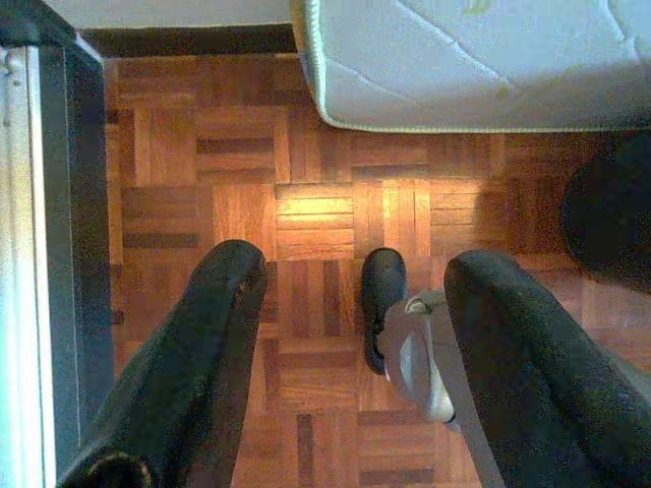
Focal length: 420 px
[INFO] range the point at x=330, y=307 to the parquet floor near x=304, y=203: 16.7 centimetres
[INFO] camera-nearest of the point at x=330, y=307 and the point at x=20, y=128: the point at x=20, y=128
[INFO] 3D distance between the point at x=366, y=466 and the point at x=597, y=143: 63.0 centimetres
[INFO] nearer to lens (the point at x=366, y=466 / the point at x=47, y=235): the point at x=47, y=235
